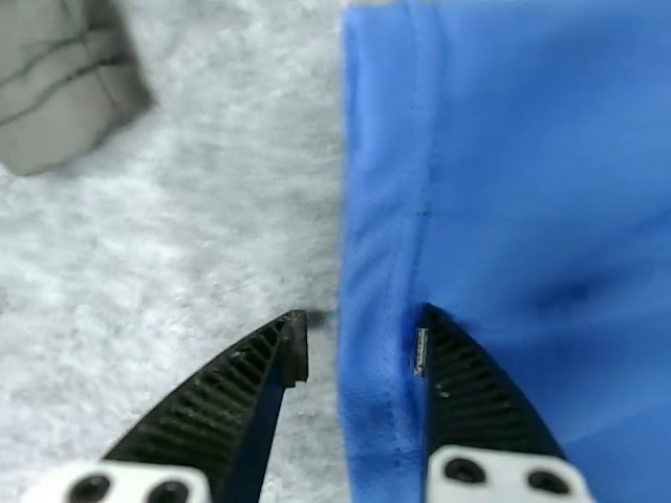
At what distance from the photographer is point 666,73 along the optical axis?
11.3cm

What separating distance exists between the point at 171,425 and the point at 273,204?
0.242ft

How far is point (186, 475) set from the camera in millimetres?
73

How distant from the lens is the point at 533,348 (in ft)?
0.434

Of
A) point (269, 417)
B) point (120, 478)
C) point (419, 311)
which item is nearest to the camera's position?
point (120, 478)

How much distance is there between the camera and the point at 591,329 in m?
0.129

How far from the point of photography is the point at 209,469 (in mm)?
78

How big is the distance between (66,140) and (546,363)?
143 mm

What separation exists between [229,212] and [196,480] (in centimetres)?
8.8

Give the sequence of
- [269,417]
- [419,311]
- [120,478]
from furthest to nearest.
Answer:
[419,311]
[269,417]
[120,478]

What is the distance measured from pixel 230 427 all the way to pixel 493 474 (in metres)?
0.046

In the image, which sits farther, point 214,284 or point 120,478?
point 214,284

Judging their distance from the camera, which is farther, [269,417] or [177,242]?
[177,242]

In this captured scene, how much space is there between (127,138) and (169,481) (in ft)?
0.331

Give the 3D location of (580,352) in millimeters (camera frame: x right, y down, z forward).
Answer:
(70, 29, 131)

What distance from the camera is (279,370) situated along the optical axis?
11.7 cm

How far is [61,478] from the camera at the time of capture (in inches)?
2.84

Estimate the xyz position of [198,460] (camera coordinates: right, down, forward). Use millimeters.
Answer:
(-21, 36, 80)

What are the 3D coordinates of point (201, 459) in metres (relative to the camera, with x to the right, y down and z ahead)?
(-0.020, 0.036, 0.080)

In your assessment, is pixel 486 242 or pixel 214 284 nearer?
pixel 486 242

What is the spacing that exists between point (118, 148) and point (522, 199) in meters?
0.113

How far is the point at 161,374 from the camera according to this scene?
0.535 ft

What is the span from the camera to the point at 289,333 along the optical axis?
0.402ft
